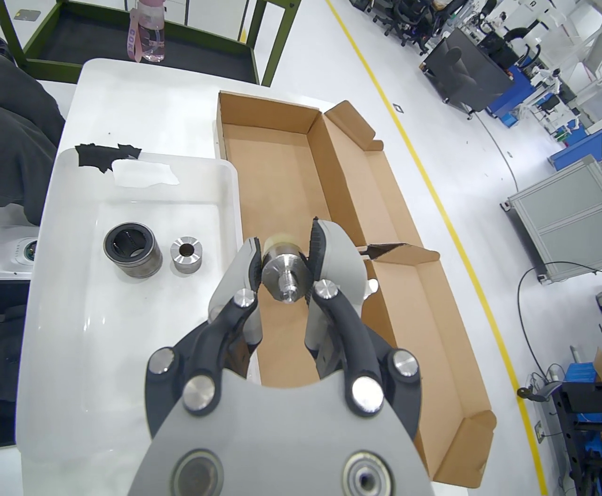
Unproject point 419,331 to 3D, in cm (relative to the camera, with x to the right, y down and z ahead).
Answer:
(22.7, 17.0, 39.7)

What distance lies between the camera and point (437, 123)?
97.73 inches

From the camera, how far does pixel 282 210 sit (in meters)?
0.427

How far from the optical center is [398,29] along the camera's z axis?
3338 millimetres

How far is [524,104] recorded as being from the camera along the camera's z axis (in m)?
3.879

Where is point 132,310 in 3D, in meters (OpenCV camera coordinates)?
(-0.211, 0.095, 0.285)

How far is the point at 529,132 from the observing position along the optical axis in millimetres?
4748

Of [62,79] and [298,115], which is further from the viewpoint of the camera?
[62,79]

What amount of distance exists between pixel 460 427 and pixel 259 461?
0.543m

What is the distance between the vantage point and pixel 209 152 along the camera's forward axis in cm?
42.1

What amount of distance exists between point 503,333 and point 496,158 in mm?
2657

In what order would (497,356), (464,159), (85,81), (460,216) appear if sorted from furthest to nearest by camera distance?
(464,159) > (460,216) > (497,356) > (85,81)

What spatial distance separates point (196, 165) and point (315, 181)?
0.845ft

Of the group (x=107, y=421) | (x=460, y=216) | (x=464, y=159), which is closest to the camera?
(x=107, y=421)

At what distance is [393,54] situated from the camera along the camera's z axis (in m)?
2.888

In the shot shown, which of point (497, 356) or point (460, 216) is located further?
point (460, 216)

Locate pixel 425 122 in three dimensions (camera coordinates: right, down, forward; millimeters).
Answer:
(1405, -1240, 2336)

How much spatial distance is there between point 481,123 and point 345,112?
424.8 centimetres

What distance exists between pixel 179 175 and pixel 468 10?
4636mm

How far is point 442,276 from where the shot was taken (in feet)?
1.633

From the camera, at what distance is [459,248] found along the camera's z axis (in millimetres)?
1664

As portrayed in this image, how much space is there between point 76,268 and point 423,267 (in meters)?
0.618
